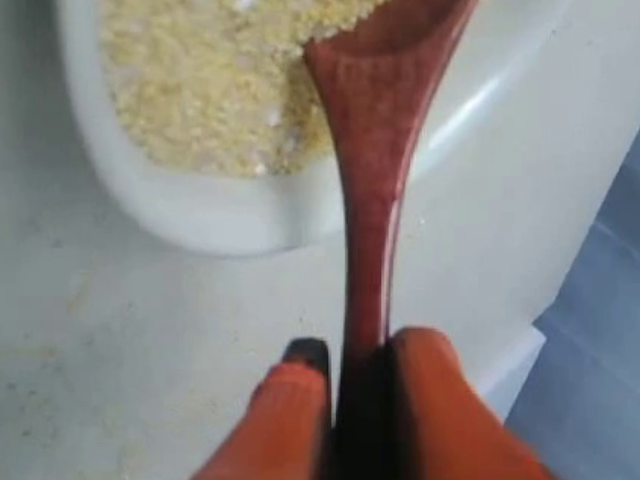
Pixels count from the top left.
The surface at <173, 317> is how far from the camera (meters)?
0.251 meters.
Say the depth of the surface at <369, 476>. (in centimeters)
11.0 centimeters.
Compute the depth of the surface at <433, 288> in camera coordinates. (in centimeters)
43.8 centimeters.
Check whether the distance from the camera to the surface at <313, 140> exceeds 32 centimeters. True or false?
False.
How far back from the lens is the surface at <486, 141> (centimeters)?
35.0 centimeters.
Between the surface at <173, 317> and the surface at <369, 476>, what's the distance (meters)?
0.152 meters.
